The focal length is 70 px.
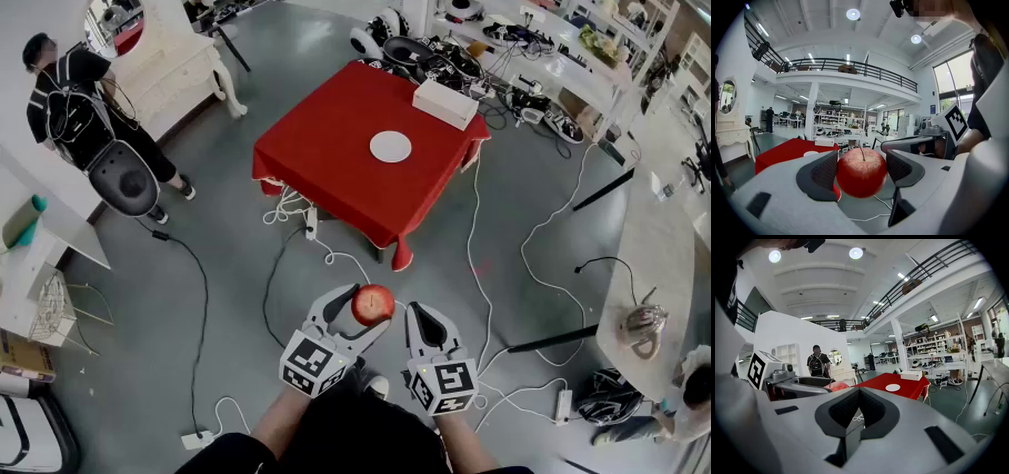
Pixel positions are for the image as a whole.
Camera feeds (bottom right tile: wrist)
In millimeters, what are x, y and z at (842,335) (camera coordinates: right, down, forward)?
(-710, -711, 2603)

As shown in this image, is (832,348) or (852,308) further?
(852,308)

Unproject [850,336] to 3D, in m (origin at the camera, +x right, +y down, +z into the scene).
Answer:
(-0.666, -1.059, 4.132)

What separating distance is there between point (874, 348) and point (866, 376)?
342.0 cm

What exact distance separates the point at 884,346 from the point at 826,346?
5759 millimetres

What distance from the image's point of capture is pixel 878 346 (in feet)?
21.475

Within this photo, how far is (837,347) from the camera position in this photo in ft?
7.922

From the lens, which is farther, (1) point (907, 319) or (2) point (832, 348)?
(1) point (907, 319)

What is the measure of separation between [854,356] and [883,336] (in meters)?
2.797

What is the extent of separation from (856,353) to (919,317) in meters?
4.794

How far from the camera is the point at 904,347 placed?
2.395 metres

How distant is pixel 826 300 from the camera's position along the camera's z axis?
14.269 feet

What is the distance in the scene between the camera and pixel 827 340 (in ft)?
7.471

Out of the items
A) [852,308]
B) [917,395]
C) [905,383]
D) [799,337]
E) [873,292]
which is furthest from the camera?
[852,308]

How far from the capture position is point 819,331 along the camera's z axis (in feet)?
7.178

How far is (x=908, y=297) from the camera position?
159.9cm

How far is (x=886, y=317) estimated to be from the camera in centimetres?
273.9
